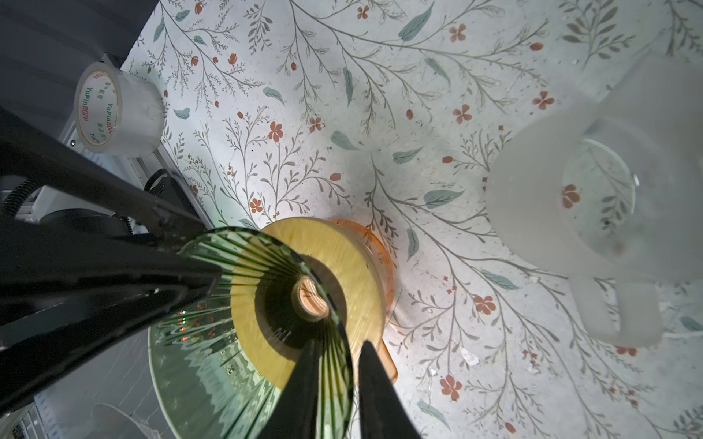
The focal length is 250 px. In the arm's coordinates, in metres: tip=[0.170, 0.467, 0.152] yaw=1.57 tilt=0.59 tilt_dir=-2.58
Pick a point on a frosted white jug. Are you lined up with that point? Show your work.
Frosted white jug: at (594, 191)
Spot straight below the gripper: (362, 315)
Gap right in the image ≈ 0.148 m
Gap up in the image ≈ 0.067 m
Image right, in the arm's axes = (cos(yaw), sin(yaw)) = (cos(1.57), sin(1.57)) = (0.001, 1.000)
Image up, in the arm's axes = (-sin(yaw), cos(yaw)) = (-1.000, 0.001)
Move = gap right × image right + gap up × image up = 0.148 × (0.001, 1.000) + 0.067 × (-1.000, 0.001) = (-0.067, 0.148) m
Target = tip + move = (0.170, 0.467) + (-0.067, 0.148) = (0.103, 0.615) m
Length of the move = √((-0.067)² + 0.148²) = 0.162 m
Lined up (within 0.02 m)? 0.162 ≥ 0.02, so no
